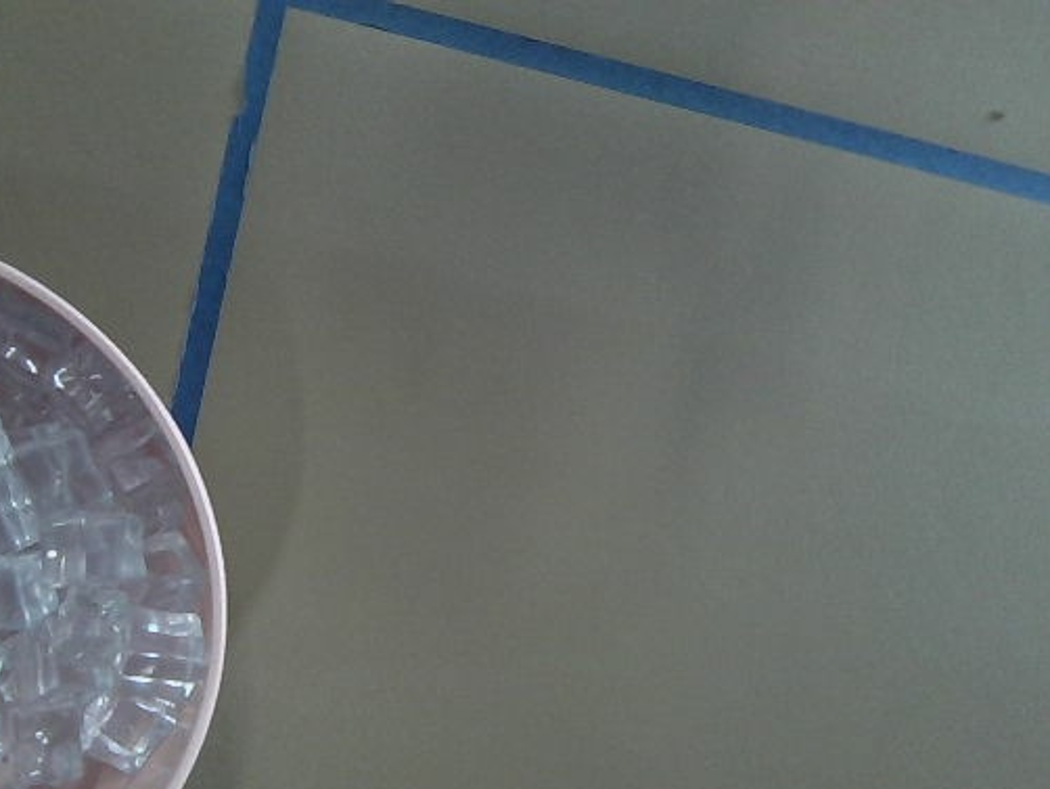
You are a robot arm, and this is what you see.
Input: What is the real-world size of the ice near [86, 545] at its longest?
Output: Approximately 3.0 centimetres.
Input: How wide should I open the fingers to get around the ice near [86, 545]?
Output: Approximately 2.2 centimetres.
